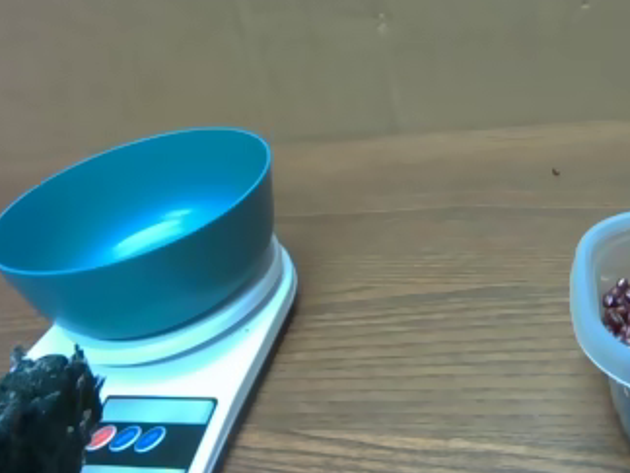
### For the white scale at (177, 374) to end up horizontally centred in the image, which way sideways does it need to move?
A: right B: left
A

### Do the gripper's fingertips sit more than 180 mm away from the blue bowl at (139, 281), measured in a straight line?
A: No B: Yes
B

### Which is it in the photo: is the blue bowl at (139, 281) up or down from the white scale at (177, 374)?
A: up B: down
A

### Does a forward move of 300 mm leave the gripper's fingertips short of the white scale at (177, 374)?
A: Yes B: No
B

